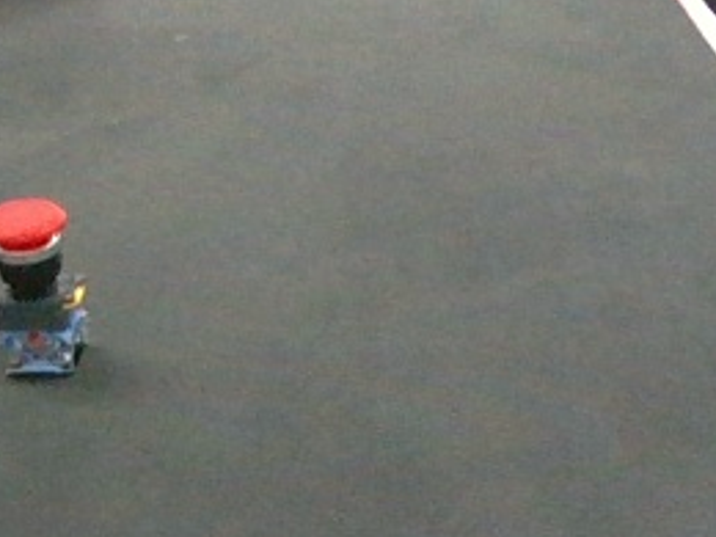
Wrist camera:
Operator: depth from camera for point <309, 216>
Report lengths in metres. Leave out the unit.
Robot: 0.702
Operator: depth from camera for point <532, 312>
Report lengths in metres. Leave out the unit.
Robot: 0.590
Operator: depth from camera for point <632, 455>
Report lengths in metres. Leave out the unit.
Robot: 0.471
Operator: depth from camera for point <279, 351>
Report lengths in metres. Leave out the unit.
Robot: 0.552
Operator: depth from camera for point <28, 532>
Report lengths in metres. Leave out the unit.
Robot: 0.430
